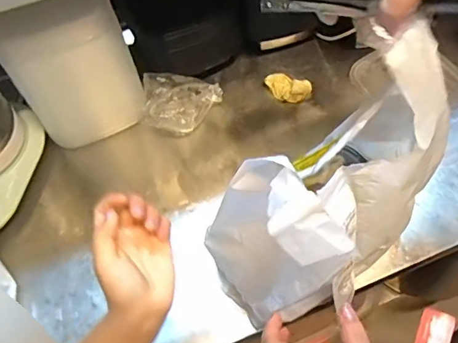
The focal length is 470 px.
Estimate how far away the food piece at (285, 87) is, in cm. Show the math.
Opposite edges: (263, 81), (312, 94)
Real span ≈ 7.3 cm
Span in pixels = √((312 − 263)² + (94 − 81)²) = 51 px
Depth = focal length × real span ÷ span in pixels = 470 × 7.3 ÷ 51 = 67.3 cm
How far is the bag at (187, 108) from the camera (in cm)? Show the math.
Opposite edges: (145, 100), (222, 100)
Real span ≈ 10.7 cm
Span in pixels = 222 − 145 = 77 px
Depth = focal length × real span ÷ span in pixels = 470 × 10.7 ÷ 77 = 65.3 cm
